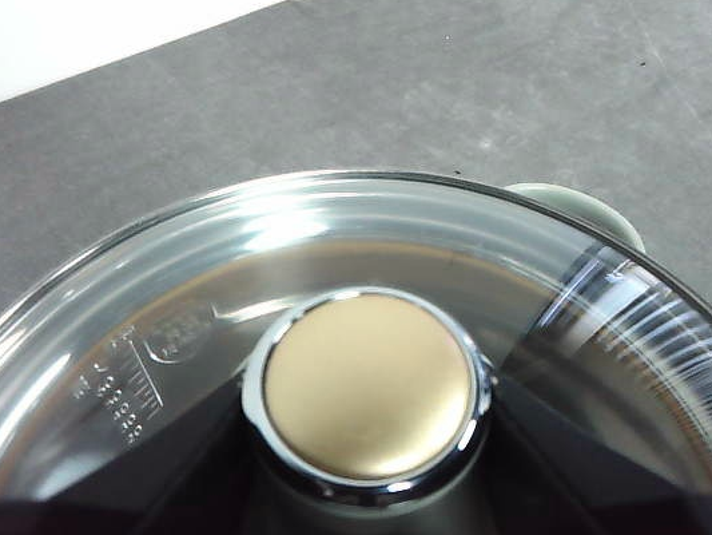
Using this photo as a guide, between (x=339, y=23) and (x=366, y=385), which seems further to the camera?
(x=339, y=23)

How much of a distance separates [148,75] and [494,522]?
51.8cm

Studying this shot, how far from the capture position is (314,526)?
10.0cm

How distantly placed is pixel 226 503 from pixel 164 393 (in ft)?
0.245

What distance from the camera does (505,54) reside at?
0.542 meters

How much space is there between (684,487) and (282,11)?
1.870 ft

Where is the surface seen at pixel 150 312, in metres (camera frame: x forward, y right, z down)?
(0.175, -0.059, 0.013)

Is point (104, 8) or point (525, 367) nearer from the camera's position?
point (525, 367)

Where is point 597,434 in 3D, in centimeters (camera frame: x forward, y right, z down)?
(15.9, 6.4, 4.4)

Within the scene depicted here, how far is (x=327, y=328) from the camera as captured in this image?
0.105m

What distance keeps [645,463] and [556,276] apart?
5.4cm

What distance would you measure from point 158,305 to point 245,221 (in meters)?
0.036

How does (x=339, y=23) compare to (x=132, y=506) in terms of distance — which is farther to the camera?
(x=339, y=23)

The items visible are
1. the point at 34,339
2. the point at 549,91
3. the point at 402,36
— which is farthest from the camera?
the point at 402,36

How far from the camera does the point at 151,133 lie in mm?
482

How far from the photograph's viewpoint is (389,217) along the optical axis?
19.0cm

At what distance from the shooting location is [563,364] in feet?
0.552

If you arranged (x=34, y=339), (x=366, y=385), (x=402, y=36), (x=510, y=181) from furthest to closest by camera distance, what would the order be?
(x=402, y=36)
(x=510, y=181)
(x=34, y=339)
(x=366, y=385)

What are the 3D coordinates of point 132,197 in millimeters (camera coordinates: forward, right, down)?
(435, -158, -50)

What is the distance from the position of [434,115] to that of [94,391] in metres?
0.381

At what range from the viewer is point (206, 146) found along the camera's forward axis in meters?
0.469

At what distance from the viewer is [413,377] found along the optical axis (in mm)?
99

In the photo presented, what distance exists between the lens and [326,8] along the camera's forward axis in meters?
0.604
